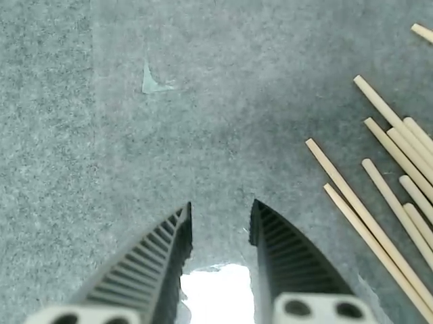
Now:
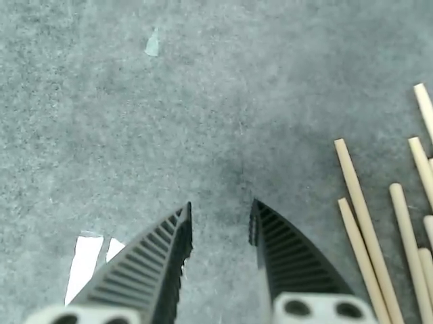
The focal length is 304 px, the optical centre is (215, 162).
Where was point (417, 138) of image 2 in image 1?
[370, 118]
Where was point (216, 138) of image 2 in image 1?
[216, 167]
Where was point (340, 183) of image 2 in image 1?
[322, 173]
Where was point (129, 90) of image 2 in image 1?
[143, 153]
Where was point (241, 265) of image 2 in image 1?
hidden
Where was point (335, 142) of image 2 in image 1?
[307, 142]
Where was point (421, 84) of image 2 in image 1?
[361, 75]
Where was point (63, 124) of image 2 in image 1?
[105, 193]
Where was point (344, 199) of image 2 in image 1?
[327, 184]
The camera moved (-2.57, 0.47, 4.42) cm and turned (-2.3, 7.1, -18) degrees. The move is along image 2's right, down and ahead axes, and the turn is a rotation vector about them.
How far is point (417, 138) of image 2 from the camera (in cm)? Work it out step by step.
In image 1: (370, 118)
Lens distortion: small
Without the rotation = (370, 118) rotated by (2.3, -7.1, 18) degrees = (333, 150)
Shift in x = 333 − 417 = -84 px
Pixels from centre = 333 − 215 = 118 px
Depth = (focal length × move right − pixels from centre × move ahead) ÷ shift = (304 × (-2.57) − 118 × 4.42) ÷ (-84) = (-781.28 − 521.56) ÷ (-84) = -1302.84 ÷ (-84) = 15.5 cm
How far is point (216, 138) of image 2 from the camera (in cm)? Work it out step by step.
In image 1: (216, 167)
Lens distortion: small
Without the rotation = (216, 167) rotated by (2.3, -7.1, 18) degrees = (179, 149)
Shift in x = 179 − 216 = -37 px
Pixels from centre = 179 − 215 = -36 px
Depth = (focal length × move right − pixels from centre × move ahead) ÷ shift = (304 × (-2.57) − (-36) × 4.42) ÷ (-37) = (-781.28 − (-159.12)) ÷ (-37) = -622.16 ÷ (-37) = 16.8 cm
